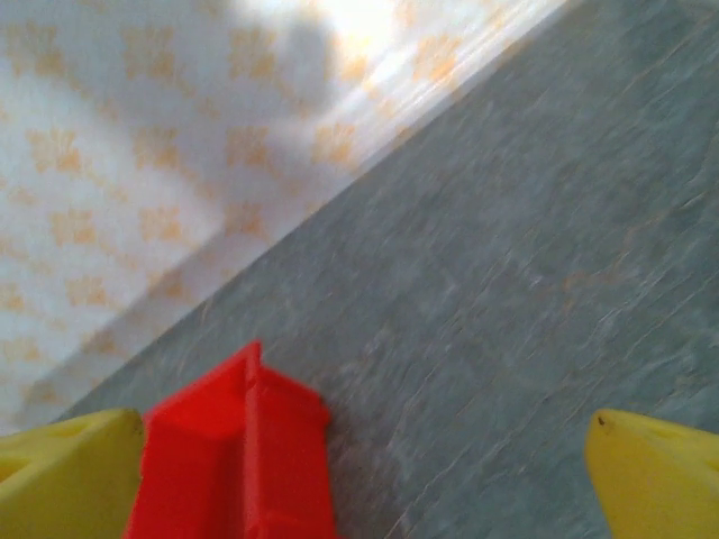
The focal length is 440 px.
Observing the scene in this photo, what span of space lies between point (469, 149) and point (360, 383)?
232mm

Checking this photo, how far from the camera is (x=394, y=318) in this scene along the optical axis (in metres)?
0.35

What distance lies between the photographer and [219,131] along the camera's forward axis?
46.3 centimetres

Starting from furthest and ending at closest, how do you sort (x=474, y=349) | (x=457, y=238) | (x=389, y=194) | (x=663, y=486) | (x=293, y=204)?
(x=293, y=204)
(x=389, y=194)
(x=457, y=238)
(x=474, y=349)
(x=663, y=486)

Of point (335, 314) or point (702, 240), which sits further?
point (335, 314)

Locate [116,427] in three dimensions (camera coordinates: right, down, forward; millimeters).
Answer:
(-47, 31, 83)

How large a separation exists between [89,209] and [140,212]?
53mm

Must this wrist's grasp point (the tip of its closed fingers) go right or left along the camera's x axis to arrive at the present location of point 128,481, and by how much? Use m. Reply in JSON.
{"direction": "left", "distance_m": 0.048}

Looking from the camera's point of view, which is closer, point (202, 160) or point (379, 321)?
point (379, 321)

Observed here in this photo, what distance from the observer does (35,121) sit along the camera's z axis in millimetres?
420

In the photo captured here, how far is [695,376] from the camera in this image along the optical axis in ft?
0.69

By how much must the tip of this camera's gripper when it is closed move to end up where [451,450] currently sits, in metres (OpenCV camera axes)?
(0.052, 0.076, 0.168)

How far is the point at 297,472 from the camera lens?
27.1cm

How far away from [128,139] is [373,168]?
0.26 metres

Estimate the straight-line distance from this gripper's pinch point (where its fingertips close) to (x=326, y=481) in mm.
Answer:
232

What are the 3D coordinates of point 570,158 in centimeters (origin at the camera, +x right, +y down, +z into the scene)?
(15.5, -8.0, 32.8)

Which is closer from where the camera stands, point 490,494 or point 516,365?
point 490,494

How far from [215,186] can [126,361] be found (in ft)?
0.96

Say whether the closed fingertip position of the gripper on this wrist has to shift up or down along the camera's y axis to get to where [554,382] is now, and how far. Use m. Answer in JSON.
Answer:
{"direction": "down", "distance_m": 0.031}

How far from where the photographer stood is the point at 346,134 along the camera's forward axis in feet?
1.62

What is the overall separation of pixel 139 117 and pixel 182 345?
0.861 feet

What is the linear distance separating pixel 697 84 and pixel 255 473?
0.38 metres

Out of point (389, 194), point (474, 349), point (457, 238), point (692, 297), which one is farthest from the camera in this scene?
point (389, 194)

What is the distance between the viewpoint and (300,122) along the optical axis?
0.47 meters

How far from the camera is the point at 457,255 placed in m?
0.34

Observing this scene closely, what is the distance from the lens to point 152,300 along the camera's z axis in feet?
1.90

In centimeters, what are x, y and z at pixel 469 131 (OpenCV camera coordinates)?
(10.1, -12.9, 42.1)
